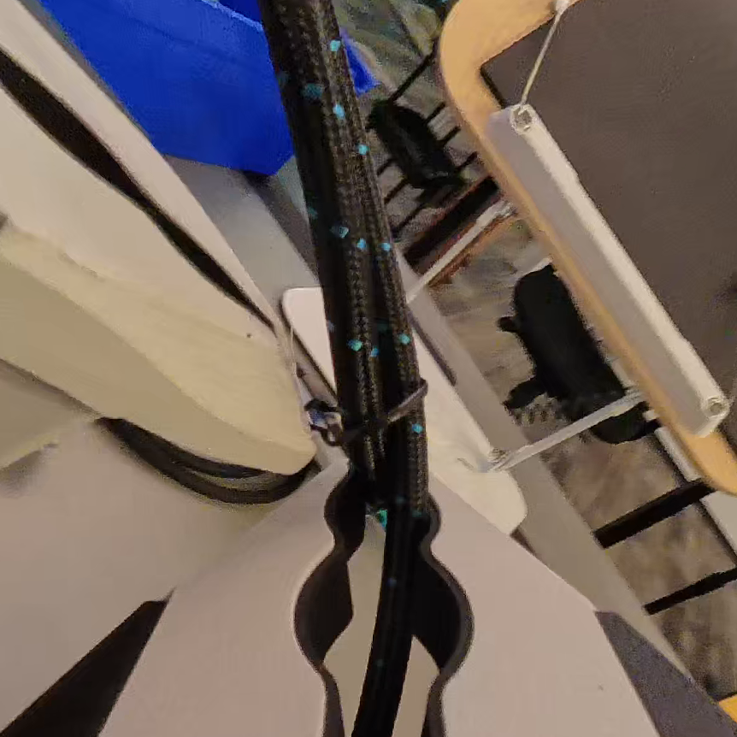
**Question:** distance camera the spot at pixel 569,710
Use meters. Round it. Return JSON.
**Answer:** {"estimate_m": 0.07}

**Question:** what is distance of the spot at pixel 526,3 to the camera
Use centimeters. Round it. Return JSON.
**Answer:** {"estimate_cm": 45}

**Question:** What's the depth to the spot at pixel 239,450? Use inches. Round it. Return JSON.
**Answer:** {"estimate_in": 4}

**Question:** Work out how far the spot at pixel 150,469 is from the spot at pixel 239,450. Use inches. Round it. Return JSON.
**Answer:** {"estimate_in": 9}

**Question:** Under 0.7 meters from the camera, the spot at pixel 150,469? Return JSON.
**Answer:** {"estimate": true}

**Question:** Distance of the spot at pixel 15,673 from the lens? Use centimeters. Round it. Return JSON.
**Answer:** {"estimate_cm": 21}

